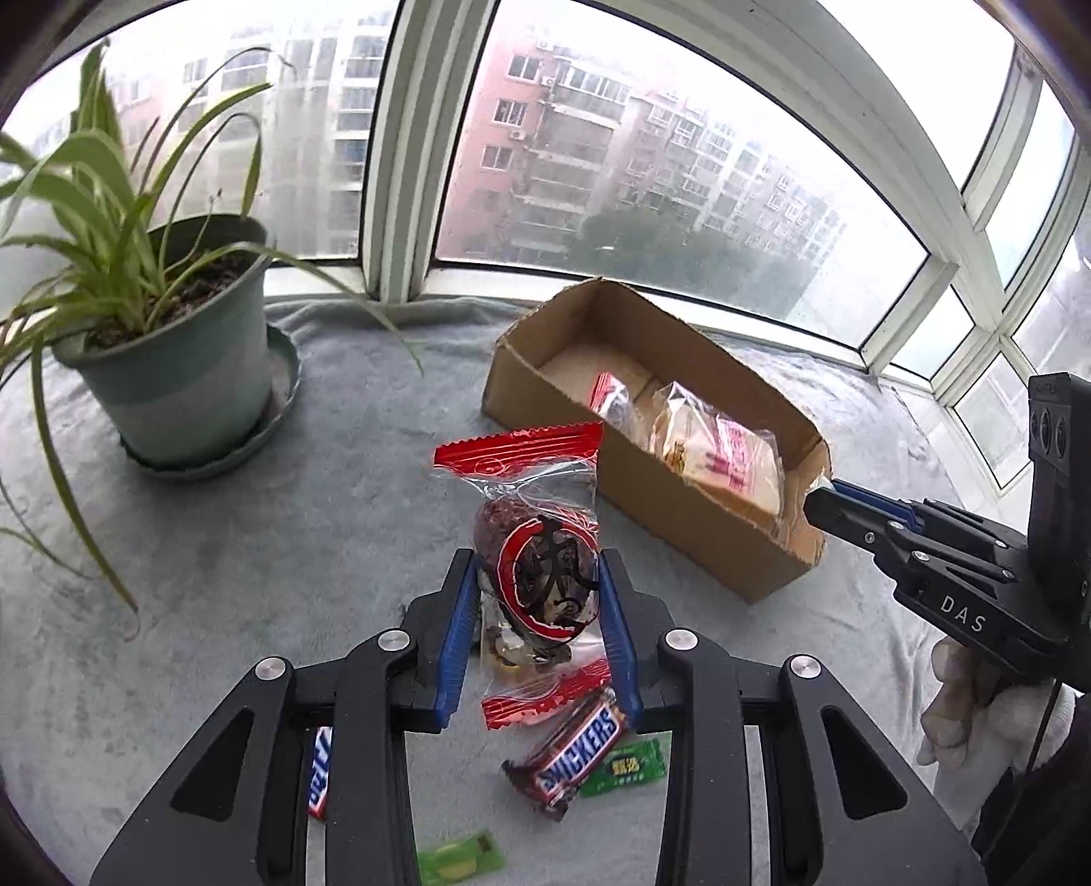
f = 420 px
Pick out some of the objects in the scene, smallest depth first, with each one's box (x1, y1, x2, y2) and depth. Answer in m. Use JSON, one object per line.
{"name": "Snickers bar", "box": [503, 687, 624, 821], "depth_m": 0.151}
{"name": "green candy wrapper", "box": [580, 738, 666, 797], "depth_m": 0.172}
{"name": "green plant saucer", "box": [121, 324, 302, 483], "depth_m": 0.264}
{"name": "packaged bread", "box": [650, 382, 783, 531], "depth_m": 0.274}
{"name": "cardboard box", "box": [483, 278, 832, 602], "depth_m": 0.340}

